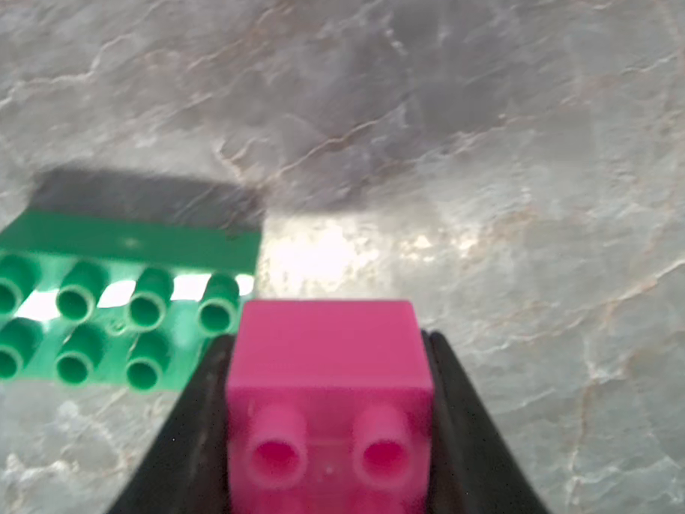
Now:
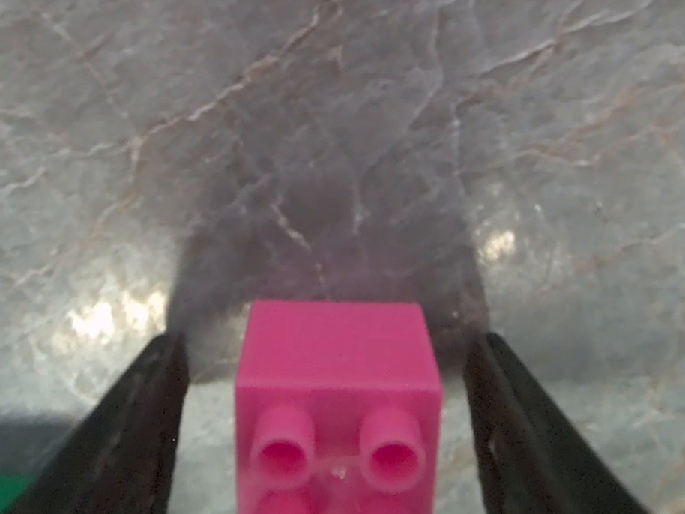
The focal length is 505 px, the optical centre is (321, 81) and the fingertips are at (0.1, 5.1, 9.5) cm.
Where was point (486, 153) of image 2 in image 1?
out of view
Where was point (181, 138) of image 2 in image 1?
out of view
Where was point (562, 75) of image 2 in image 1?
out of view
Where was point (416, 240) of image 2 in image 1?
[481, 56]
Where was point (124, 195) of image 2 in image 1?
[279, 3]
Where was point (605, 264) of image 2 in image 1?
[609, 85]
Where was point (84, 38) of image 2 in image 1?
out of view
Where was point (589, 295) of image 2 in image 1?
[596, 108]
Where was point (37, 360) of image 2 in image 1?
[195, 129]
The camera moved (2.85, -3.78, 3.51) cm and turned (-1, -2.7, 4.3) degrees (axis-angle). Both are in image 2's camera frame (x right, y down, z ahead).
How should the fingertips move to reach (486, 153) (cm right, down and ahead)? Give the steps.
Match in image 1: out of view, so can't triangulate
Estimated depth ≈ 8.7 cm
Right of the camera = (x - centre x) * depth / focal length = (486 - 321) * 8.7 / 505 = 2.8 cm
Down from the camera = (y - centre y) * depth / focal length = (153 - 81) * 8.7 / 505 = 1.2 cm
Offset = (right, down, depth) - fingertips = (2.8, 1.2, 8.7) - (0.1, 5.1, 9.5) = (2.7, -3.9, -0.8) cm
Would the fingertips close on that exact spot? no
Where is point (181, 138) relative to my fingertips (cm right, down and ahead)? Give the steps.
Match in image 1: out of view, so can't triangulate
Estimated depth ≈ 8.6 cm
Right of the camera = (x - centre x) * depth / focal length = (181 - 321) * 8.6 / 505 = -2.4 cm
Down from the camera = (y - centre y) * depth / focal length = (138 - 81) * 8.6 / 505 = 1.0 cm
Offset = (right, down, depth) - fingertips = (-2.4, 1.0, 8.6) - (0.1, 5.1, 9.5) = (-2.5, -4.1, -0.9) cm
Would the fingertips close on that exact spot? no
